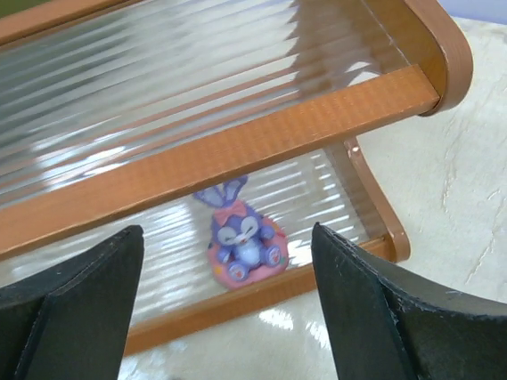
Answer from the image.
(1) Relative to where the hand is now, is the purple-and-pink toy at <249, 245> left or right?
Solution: right
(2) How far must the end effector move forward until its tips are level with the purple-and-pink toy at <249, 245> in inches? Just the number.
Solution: 2.0
